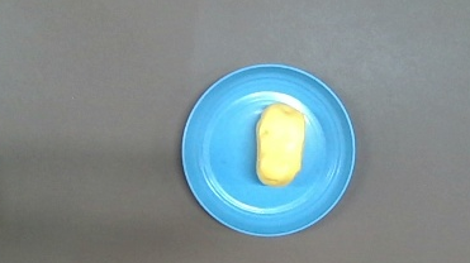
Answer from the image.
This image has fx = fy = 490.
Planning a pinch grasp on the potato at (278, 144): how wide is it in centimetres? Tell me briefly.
Around 5.3 cm across.
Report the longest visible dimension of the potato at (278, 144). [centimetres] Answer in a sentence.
My estimate is 9.3 cm.
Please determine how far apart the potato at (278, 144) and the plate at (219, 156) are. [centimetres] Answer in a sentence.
I get 7.8 cm.
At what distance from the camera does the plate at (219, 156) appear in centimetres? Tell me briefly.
Roughly 57.8 cm.
